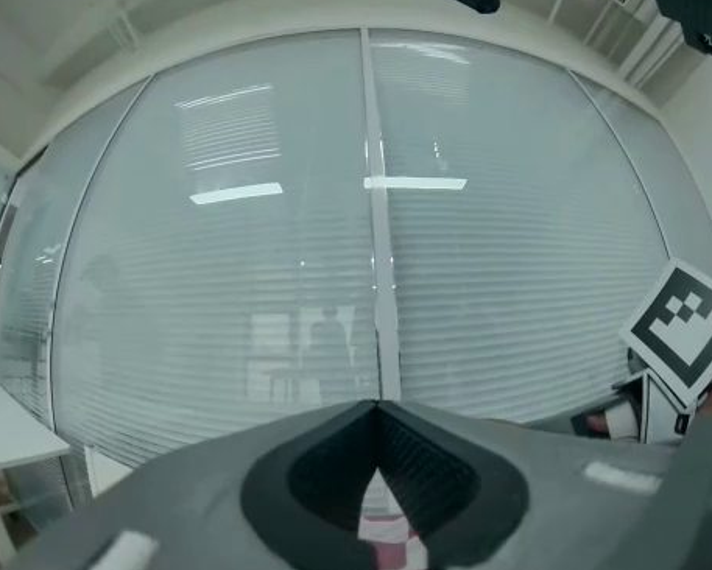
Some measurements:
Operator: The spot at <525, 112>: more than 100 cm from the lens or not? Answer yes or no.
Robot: No
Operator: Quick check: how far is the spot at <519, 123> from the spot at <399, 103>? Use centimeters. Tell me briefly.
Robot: distance from the spot at <519, 123> to the spot at <399, 103> is roughly 38.5 cm
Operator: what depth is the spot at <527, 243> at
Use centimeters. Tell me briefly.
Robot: The camera sees the spot at <527, 243> at a depth of 45.5 cm.
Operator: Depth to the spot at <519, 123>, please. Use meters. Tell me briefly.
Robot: The depth of the spot at <519, 123> is 0.547 m.
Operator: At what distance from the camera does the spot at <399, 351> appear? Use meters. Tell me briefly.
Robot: The spot at <399, 351> has a depth from the camera of 0.406 m.
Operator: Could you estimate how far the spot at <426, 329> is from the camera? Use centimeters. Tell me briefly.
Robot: In this image, the depth of the spot at <426, 329> is roughly 42.3 cm.
